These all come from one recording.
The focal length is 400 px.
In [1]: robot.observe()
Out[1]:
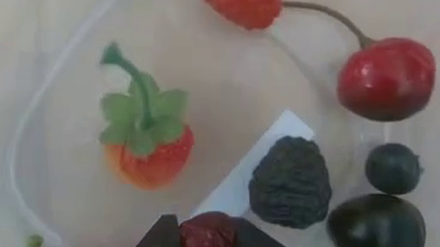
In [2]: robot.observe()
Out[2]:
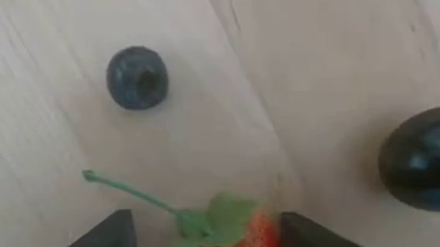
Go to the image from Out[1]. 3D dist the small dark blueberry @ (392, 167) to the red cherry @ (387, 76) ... 2.7 centimetres
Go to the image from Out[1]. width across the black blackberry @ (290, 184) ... 2.4 centimetres
